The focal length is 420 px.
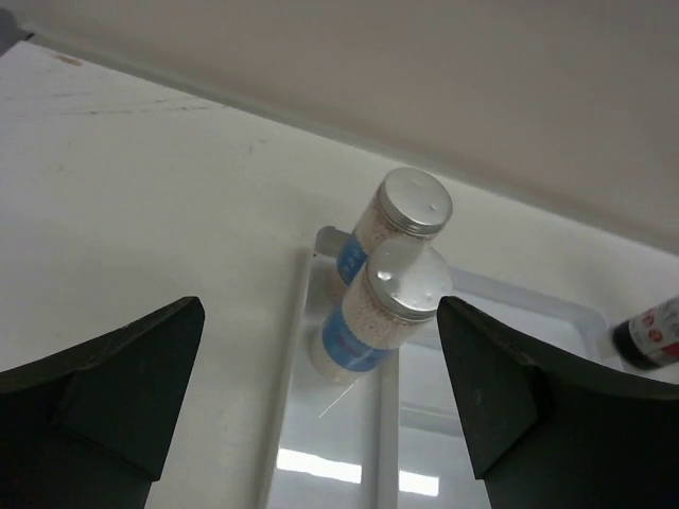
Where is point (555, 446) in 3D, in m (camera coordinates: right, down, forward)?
(0.039, 0.033, 0.072)

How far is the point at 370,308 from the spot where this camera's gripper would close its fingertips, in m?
0.13

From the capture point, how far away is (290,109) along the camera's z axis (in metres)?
0.55

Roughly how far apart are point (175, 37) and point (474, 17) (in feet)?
1.13

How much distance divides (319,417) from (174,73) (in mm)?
456

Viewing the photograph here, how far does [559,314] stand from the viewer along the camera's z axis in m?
0.50

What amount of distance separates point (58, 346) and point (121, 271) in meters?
0.08

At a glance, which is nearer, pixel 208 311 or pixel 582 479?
pixel 582 479

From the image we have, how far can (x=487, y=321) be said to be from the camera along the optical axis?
113mm

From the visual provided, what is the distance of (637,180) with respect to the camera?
0.59 metres

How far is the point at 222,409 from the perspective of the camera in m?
0.33

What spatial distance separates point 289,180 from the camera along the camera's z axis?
1.616 feet

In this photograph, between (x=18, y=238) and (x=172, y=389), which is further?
(x=18, y=238)

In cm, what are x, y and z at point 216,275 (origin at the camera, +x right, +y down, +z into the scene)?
(-10.9, 1.4, 39.4)

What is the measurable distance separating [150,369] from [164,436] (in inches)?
0.91

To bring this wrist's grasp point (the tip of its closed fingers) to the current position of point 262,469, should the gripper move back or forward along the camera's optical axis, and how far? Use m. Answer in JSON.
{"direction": "forward", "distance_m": 0.165}

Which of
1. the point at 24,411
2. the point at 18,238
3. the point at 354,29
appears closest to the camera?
the point at 24,411

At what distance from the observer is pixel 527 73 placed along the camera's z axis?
47.7 cm

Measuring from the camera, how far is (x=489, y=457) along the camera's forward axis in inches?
3.99

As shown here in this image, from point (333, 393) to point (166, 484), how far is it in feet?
0.48

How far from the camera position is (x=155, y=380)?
0.11 m

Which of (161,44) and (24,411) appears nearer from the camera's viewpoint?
(24,411)

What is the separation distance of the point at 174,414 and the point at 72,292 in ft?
0.92

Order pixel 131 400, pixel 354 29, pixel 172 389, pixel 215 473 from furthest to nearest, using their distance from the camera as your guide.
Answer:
pixel 354 29, pixel 215 473, pixel 172 389, pixel 131 400

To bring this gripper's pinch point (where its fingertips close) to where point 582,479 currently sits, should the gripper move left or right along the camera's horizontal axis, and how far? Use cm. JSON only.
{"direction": "right", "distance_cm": 4.5}

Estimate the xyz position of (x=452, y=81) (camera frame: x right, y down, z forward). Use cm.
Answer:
(14.5, -21.6, 49.5)

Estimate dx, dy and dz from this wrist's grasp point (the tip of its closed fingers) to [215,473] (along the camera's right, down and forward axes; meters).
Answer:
(-0.081, 0.141, 0.154)
